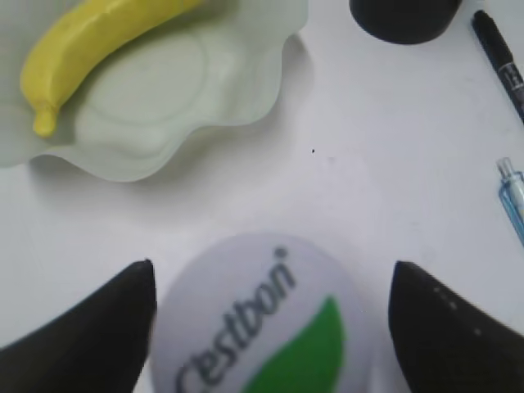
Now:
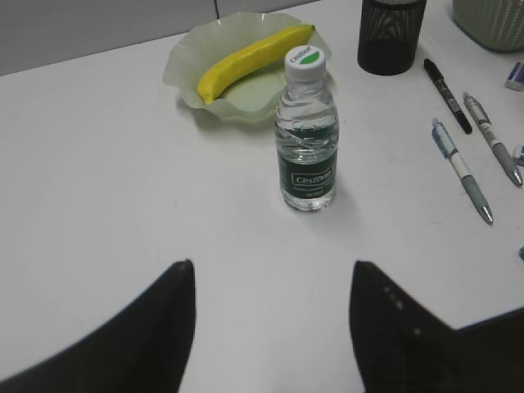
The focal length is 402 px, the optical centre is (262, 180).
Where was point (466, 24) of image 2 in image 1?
out of view
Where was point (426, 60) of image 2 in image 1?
[478, 14]
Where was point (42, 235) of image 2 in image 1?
out of view
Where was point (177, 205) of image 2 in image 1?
out of view
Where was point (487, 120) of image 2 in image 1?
out of view
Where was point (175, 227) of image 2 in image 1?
out of view
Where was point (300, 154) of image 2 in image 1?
out of view
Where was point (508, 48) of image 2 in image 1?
out of view
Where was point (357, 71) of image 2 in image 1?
[350, 32]
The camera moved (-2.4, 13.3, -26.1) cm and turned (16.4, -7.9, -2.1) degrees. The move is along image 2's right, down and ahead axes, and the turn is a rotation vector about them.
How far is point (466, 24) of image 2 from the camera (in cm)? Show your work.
Match in image 1: out of view, so can't triangulate
Depth by eye ≈ 57.3 cm
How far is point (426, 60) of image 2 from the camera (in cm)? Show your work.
Match in image 1: (478, 14)
Lens distortion: small
Corrected for the turn = (478, 14) rotated by (-16.4, 7.9, 2.1) degrees = (540, 138)
Parallax in x = 540 - 426 = 114 px
Pixels from centre = 540 - 262 = 278 px
Depth = (focal length * move right - pixels from centre * move ahead) / parallax = (402 * (-2.4) - 278 * (-26.1)) / 114 = (-964.8 - (-7255.8)) / 114 = 6291 / 114 = 55.2 cm
